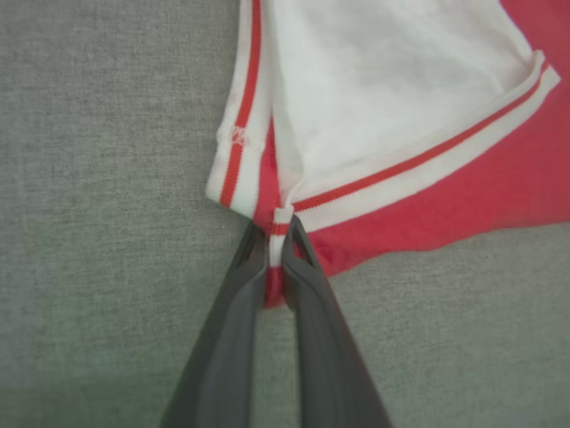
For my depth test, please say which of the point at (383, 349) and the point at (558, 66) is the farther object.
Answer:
point at (558, 66)
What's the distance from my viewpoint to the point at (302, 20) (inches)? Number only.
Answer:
4.2
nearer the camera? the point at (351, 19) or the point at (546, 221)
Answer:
point at (351, 19)
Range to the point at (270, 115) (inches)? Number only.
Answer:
4.1
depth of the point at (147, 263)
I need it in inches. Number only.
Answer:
3.8
